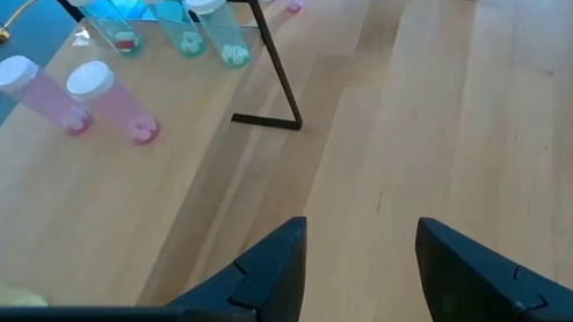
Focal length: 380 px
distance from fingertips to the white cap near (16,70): 27.2 cm
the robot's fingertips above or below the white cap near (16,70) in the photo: below
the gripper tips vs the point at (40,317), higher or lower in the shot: higher
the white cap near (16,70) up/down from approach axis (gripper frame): up 3.5 cm
